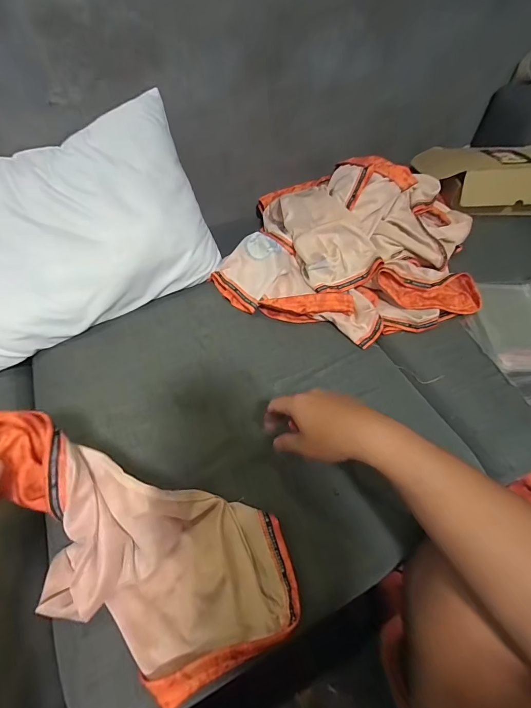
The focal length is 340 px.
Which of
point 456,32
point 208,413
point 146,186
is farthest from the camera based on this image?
point 456,32

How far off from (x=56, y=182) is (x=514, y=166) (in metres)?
0.937

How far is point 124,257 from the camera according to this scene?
55.1 centimetres

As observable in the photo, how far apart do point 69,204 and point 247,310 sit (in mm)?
313

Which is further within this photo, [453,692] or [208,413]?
[208,413]

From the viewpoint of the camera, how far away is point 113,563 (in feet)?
1.104

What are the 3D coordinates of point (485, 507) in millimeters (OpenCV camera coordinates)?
(174, 122, 270)

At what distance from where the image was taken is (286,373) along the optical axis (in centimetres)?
52.2

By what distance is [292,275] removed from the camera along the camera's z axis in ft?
2.064

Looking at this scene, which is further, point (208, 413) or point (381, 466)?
point (208, 413)

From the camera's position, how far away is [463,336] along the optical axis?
58.5cm

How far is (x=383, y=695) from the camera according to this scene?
1.869 ft

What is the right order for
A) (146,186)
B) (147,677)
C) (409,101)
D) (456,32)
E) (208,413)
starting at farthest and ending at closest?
(409,101) > (456,32) > (146,186) > (208,413) > (147,677)

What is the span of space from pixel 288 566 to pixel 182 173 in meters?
0.616

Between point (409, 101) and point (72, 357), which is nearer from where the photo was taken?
point (72, 357)

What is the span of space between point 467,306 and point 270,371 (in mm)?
377

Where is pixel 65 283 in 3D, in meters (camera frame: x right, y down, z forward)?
(-0.312, -0.109, 0.531)

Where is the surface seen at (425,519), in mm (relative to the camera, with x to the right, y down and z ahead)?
(140, 144, 297)

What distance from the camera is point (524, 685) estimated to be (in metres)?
0.273

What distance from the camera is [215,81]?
0.602m

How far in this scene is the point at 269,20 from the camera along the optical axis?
56.1 centimetres

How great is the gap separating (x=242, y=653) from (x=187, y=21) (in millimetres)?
845

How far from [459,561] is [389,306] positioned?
42.0 cm
